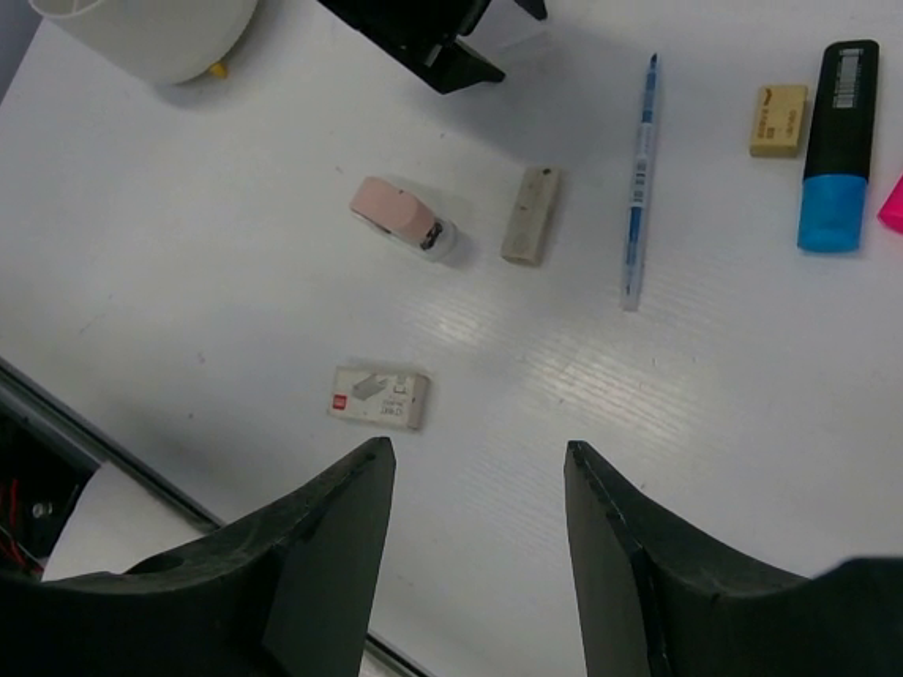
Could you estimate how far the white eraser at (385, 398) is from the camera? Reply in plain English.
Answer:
From the lens, the white eraser at (385, 398) is about 13.7 in away.
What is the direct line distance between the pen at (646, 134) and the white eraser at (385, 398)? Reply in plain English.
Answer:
The vector from the pen at (646, 134) to the white eraser at (385, 398) has a length of 7.9 in.
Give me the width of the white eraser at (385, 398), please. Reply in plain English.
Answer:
The white eraser at (385, 398) measures 1.2 in across.
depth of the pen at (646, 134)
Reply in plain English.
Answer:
In this image, the depth of the pen at (646, 134) is roughly 12.9 in.
